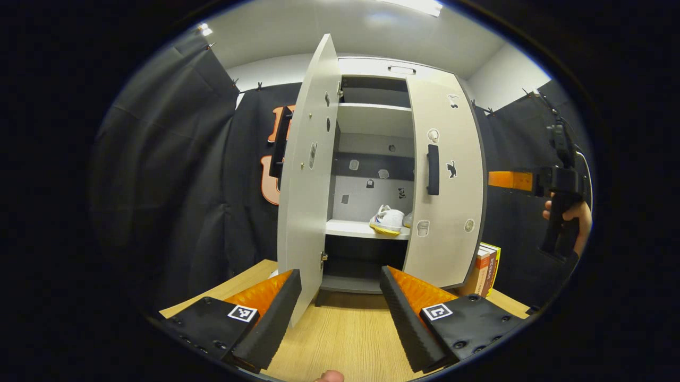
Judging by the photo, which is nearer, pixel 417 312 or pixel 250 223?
pixel 417 312

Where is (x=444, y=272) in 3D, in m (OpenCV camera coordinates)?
(0.317, 0.270, 0.388)

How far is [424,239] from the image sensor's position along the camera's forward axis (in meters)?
0.407

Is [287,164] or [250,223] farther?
[250,223]

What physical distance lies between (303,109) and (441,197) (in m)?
0.415

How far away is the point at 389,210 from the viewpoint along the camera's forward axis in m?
0.433

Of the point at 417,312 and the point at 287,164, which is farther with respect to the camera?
the point at 287,164

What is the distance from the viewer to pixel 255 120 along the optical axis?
94.8cm

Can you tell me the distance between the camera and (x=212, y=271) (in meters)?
0.651

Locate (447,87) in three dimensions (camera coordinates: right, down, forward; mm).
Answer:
(416, -470, 425)

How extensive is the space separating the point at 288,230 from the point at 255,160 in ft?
2.936

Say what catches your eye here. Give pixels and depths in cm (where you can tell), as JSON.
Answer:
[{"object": "table", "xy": [340, 339]}, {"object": "shelf", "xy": [361, 229]}, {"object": "shoe", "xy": [387, 220], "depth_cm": 42.3}, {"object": "cabinet", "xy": [372, 69], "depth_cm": 48.4}]

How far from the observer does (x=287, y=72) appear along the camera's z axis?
3.329 feet

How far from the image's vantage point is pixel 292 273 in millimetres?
136

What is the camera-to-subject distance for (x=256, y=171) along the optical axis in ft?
3.073

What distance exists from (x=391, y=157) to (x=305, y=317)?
2.617 feet

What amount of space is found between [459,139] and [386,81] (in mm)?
374

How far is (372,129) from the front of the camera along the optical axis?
0.686 m
